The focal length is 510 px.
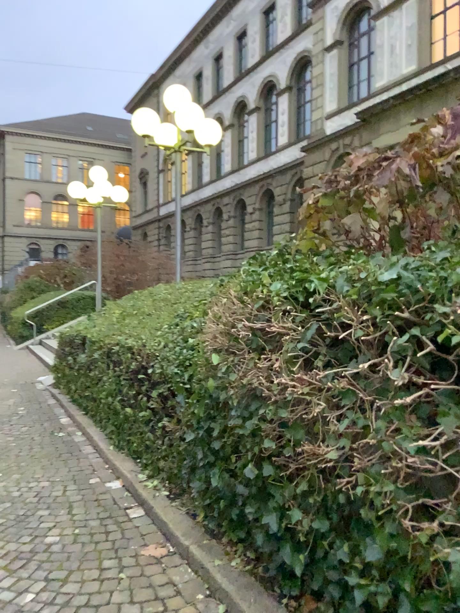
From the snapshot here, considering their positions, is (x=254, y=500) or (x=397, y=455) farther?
(x=254, y=500)

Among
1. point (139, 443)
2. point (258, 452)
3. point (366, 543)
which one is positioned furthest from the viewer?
point (139, 443)

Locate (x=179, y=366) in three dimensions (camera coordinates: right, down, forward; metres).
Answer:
(-0.37, 0.50, 3.78)

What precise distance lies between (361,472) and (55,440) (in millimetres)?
3783

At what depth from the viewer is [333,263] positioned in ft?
7.95

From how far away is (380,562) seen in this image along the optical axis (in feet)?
5.24

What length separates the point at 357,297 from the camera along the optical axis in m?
2.01

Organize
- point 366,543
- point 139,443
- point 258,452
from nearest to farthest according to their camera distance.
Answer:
point 366,543 → point 258,452 → point 139,443

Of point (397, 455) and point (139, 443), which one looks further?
point (139, 443)

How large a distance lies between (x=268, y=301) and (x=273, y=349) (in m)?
0.25

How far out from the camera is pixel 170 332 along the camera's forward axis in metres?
4.32

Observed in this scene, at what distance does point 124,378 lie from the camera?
15.2ft

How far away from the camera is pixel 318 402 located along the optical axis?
6.90ft

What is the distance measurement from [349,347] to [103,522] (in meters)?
2.08

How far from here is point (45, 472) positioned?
4.07 meters

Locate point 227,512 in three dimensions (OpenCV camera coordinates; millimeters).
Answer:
(-7, 1121, 2672)

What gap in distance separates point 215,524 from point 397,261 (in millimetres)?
1747

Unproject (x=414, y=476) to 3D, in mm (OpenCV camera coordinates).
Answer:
(605, 576, 1653)

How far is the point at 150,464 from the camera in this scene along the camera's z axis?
3.74 meters

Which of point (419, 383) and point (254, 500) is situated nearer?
point (419, 383)

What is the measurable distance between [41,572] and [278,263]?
2069 mm

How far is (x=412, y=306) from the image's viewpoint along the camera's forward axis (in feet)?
6.05

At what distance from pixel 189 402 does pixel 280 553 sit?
1.05 metres
